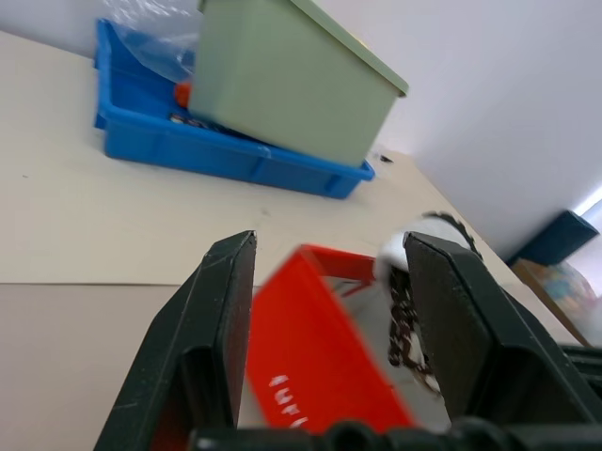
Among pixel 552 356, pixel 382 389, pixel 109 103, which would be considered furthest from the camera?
pixel 109 103

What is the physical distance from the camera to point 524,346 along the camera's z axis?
61mm

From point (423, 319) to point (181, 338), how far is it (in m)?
0.058

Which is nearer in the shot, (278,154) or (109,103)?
(109,103)

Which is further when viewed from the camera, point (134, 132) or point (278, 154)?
point (278, 154)

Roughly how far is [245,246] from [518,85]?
1.009 meters

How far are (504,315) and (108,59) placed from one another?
0.463 m

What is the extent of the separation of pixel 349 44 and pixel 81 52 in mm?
356

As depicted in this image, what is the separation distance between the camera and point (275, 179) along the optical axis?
0.479 m

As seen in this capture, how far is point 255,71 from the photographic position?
0.392m

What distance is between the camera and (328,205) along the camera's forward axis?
532mm

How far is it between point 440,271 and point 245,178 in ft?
1.309

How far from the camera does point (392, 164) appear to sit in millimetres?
803

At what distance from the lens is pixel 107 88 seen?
362 millimetres

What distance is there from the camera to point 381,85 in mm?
504

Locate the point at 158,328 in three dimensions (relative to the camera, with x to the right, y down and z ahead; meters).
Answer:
(-0.025, 0.018, 0.065)

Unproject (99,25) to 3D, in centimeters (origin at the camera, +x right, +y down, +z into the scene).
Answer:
(-24.6, -24.8, 45.0)

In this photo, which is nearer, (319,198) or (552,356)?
(552,356)

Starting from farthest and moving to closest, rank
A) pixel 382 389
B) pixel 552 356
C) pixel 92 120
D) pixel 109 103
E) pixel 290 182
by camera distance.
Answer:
pixel 290 182
pixel 92 120
pixel 109 103
pixel 382 389
pixel 552 356

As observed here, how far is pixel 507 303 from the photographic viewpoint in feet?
0.219

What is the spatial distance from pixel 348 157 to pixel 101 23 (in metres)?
0.354

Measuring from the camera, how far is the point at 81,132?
0.384m

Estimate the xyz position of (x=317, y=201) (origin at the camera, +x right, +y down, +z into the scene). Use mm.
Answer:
(24, -36, 521)
